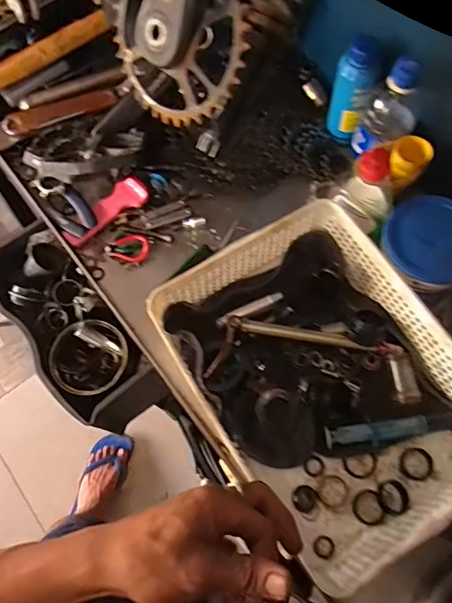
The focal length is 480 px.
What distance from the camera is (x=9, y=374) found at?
1.392 meters

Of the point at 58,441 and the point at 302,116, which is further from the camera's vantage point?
the point at 58,441

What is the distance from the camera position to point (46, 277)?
2.190 feet

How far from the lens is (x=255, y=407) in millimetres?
520

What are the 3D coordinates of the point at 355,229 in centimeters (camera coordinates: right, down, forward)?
(14.6, -8.1, 53.4)

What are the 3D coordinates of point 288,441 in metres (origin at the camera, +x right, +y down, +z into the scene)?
(0.068, 0.151, 0.513)

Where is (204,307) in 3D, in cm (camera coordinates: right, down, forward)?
(-2.4, 0.7, 54.7)

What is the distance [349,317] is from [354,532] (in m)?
0.227

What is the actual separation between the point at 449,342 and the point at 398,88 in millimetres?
274

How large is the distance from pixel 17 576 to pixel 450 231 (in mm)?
491

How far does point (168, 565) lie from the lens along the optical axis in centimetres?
30.2

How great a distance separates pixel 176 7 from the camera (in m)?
0.349

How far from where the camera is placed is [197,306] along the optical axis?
544 mm

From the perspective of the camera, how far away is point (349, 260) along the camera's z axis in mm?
557

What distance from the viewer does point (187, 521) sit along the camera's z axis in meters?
0.316

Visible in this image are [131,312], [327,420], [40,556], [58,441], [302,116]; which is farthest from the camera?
[58,441]

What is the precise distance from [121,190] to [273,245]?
0.213m

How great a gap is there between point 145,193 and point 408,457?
444mm

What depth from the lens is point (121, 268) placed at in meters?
0.598

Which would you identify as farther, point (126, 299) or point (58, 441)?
point (58, 441)

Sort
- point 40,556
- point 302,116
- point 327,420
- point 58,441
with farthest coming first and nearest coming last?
point 58,441 → point 302,116 → point 327,420 → point 40,556

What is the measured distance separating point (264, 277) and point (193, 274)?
10.9 centimetres

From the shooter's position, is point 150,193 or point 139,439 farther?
point 139,439
